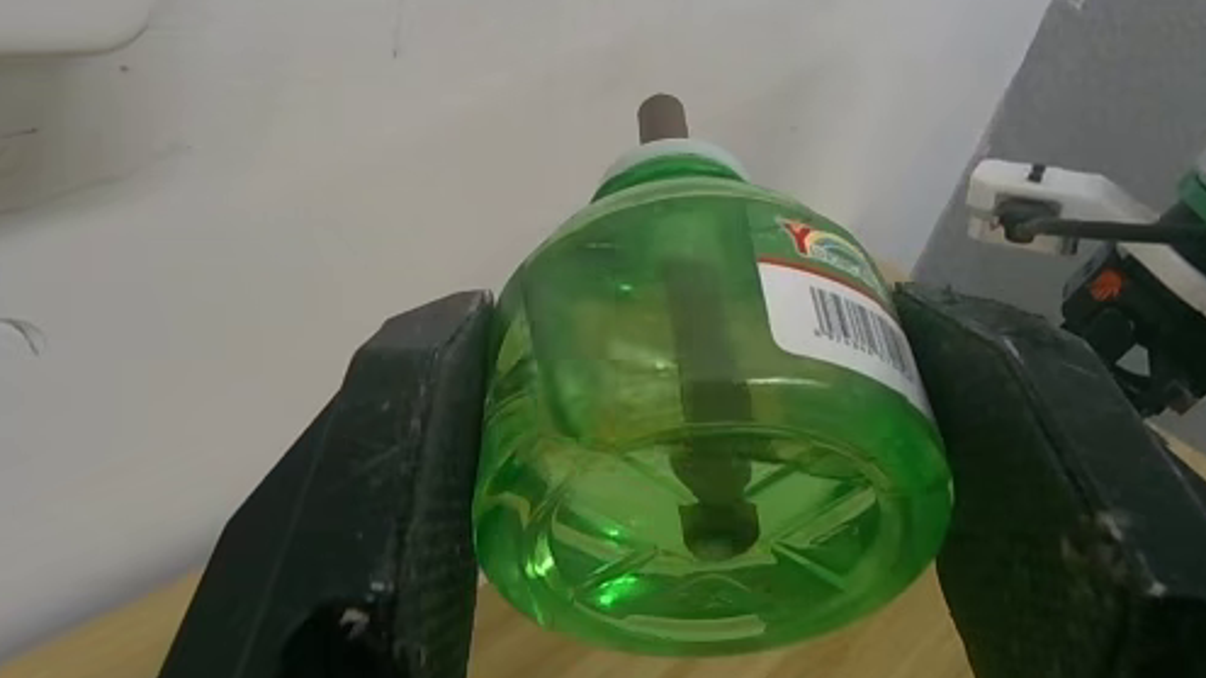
Question: How broad is the green bottle at [716, 475]? Tell me briefly.
Answer: Maybe 1.8 inches.

